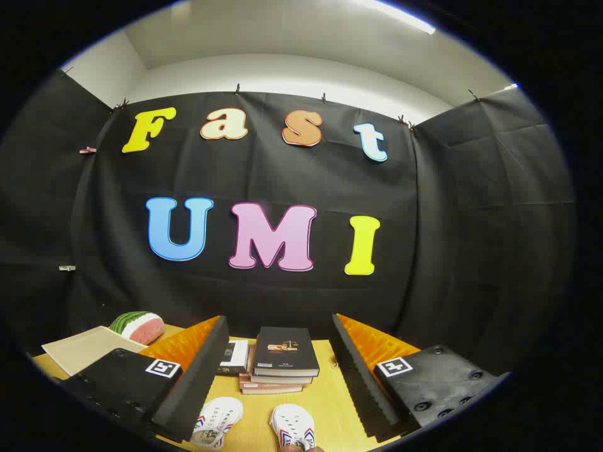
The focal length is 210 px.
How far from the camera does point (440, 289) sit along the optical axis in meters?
0.858

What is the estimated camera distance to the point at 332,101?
1070 mm

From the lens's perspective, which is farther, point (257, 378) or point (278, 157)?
point (278, 157)

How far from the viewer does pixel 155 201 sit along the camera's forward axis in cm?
79.8

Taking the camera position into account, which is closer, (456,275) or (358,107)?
(456,275)

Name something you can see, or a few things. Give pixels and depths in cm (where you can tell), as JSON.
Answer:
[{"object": "table", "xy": [336, 402]}, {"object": "watermelon slice", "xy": [139, 327], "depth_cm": 43.6}]

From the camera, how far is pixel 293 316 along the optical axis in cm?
85.9

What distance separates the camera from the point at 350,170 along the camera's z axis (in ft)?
3.255

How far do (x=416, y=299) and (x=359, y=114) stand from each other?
1276mm

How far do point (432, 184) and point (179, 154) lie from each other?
138.9 cm

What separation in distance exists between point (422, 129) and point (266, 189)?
1179mm

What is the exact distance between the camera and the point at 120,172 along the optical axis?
0.759 m

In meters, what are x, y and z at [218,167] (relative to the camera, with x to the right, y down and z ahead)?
(-0.378, -0.316, 0.872)

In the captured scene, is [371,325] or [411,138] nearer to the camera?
[371,325]

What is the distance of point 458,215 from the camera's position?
0.856m

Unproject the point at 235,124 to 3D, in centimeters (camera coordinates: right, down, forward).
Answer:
(-32.3, -60.7, 90.6)

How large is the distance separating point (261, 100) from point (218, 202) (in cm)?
71.6

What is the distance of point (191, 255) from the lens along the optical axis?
0.814 m
